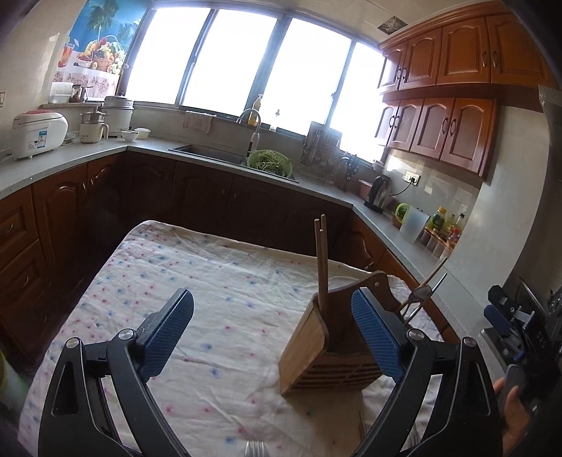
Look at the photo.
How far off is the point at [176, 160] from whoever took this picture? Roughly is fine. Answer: 1.1 m
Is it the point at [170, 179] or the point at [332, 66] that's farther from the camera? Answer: the point at [332, 66]
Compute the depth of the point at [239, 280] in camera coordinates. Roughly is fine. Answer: 0.4 m
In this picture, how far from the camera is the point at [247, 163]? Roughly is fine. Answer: 1.4 m
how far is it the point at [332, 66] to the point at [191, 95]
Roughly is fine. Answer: 1.3 m
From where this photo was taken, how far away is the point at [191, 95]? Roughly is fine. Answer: 1.6 m
